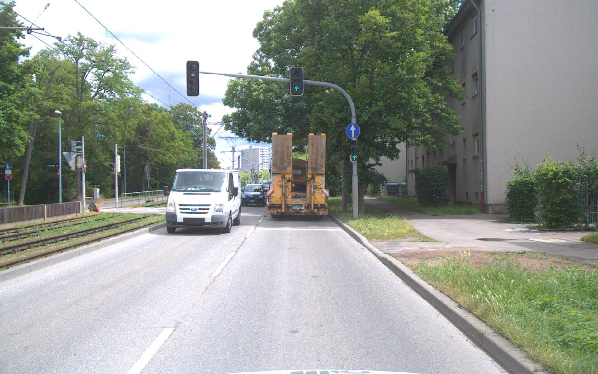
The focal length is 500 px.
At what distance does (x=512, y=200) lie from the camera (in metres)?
19.8

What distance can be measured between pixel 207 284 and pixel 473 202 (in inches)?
784

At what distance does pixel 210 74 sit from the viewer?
20131mm

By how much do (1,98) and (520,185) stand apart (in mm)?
23952

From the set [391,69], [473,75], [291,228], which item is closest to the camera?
[291,228]

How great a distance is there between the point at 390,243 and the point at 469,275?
19.1ft

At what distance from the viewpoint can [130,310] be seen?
20.2ft

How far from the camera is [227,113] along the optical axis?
98.7ft

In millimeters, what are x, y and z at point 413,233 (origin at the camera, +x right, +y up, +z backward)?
(3270, -1414, -15046)

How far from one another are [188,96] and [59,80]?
30.8 m

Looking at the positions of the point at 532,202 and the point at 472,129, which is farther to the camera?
the point at 472,129

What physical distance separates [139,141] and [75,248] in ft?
170

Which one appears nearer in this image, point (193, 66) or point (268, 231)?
point (268, 231)

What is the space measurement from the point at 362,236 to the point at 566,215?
702cm

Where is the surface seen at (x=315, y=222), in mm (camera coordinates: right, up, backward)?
(448, -1468, -20087)

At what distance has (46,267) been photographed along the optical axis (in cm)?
896

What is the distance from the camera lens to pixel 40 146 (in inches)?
2160

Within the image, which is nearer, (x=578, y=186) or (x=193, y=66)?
(x=578, y=186)

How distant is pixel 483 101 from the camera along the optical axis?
2269cm

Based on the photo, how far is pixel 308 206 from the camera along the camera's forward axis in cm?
2058

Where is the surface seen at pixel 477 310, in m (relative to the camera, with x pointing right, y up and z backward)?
(1.96, -1.36, -5.65)

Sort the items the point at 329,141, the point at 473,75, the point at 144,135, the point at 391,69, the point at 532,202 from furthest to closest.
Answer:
1. the point at 144,135
2. the point at 473,75
3. the point at 329,141
4. the point at 391,69
5. the point at 532,202

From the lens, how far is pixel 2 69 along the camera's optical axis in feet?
82.4
